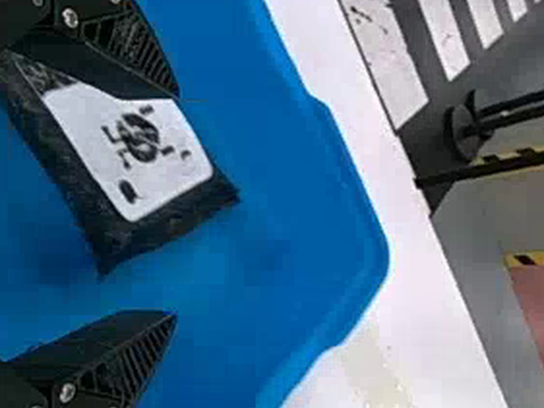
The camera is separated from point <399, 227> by 41.6 centimetres.
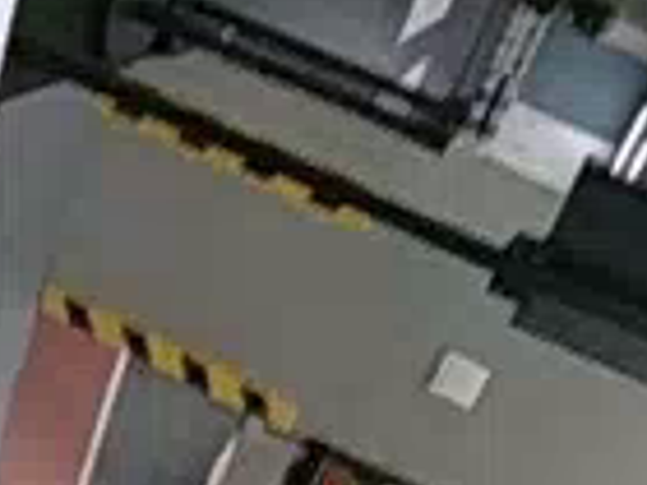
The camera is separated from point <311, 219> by 255.2 centimetres.
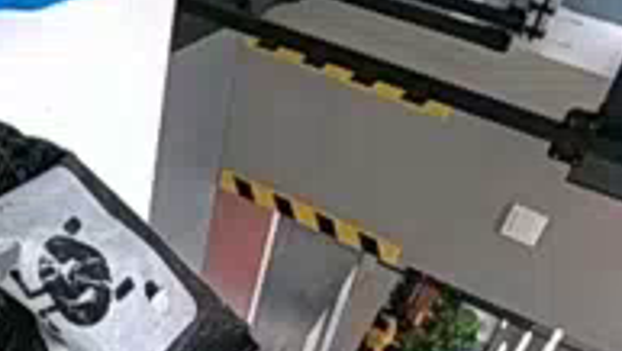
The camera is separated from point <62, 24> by 46.5 centimetres.
